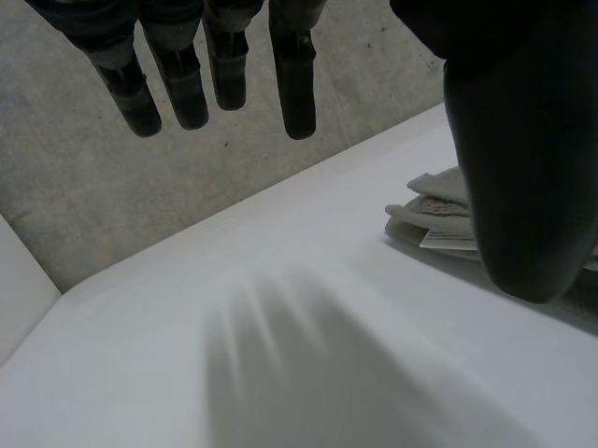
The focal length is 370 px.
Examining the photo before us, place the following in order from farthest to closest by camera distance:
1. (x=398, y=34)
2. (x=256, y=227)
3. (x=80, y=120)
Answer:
(x=398, y=34) > (x=80, y=120) > (x=256, y=227)

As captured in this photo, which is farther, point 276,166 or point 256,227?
point 276,166

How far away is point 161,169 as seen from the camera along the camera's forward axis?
0.613 meters

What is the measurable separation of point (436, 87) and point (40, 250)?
763 millimetres

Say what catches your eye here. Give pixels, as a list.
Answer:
- small white tag [449, 240]

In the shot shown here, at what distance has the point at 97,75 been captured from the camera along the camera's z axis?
55.6 centimetres

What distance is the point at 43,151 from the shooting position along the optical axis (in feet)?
1.840

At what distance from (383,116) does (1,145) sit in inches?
24.80

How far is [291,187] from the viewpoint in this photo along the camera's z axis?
0.605 meters

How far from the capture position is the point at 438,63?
0.696 m

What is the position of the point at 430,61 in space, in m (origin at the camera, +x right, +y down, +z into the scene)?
(0.247, -0.316, 0.692)

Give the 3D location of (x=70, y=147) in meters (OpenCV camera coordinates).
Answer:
(-0.358, -0.125, 0.569)

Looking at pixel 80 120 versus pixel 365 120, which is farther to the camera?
pixel 365 120

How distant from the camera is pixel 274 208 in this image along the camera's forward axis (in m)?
0.528

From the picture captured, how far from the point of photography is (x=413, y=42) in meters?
0.676

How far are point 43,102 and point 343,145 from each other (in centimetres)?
48.8

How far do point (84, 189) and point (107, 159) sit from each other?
2.48 inches

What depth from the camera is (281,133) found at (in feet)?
2.140
